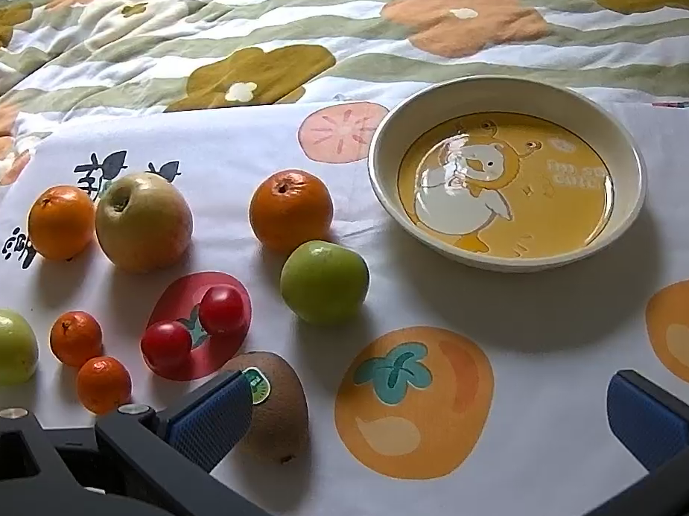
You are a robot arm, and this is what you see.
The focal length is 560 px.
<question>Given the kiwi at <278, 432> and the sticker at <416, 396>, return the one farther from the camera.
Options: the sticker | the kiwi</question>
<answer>the sticker</answer>
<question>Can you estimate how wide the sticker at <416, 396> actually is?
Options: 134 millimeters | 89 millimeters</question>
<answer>89 millimeters</answer>
